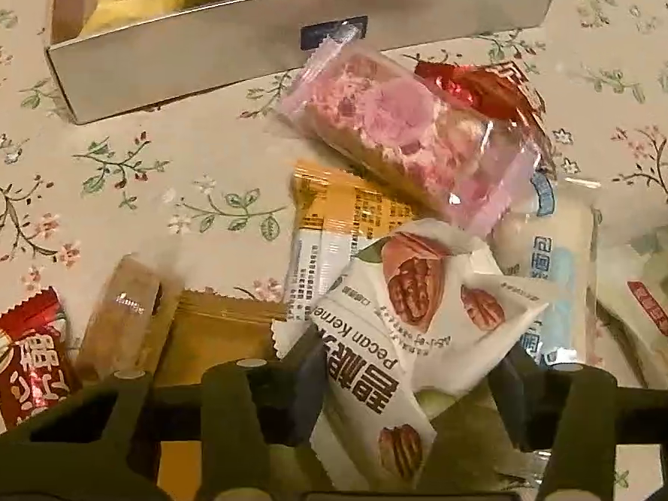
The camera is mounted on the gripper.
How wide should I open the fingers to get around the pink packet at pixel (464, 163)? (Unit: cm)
4.0

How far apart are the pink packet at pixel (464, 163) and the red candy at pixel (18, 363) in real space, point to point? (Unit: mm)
165

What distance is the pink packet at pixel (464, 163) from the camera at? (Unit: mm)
197

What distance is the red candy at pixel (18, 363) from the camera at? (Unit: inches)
5.4

